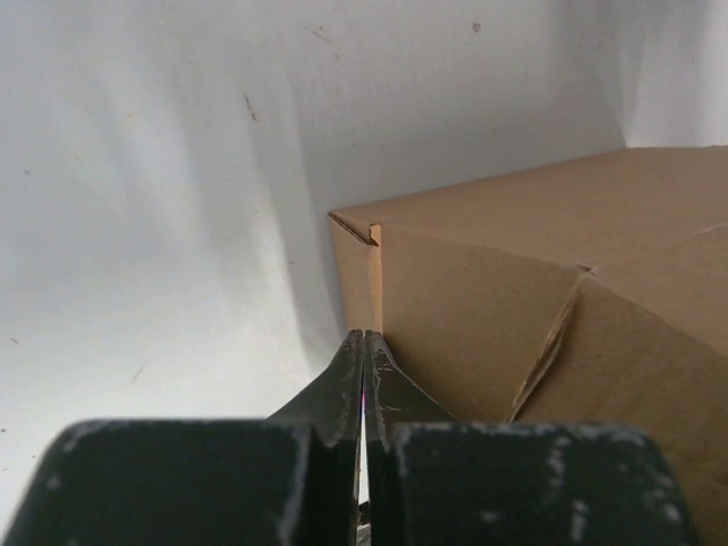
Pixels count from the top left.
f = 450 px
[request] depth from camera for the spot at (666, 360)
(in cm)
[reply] Maybe 7.2 centimetres.
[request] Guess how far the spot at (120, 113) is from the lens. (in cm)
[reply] Roughly 15.6 centimetres from the viewpoint.
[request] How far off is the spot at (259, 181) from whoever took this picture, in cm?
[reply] I'd say 18.2 centimetres.
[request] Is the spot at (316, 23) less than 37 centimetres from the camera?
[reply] Yes.
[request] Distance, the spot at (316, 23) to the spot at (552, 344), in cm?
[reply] Approximately 14.7 centimetres.
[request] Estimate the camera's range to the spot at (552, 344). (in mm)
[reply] It's roughly 92 millimetres from the lens.
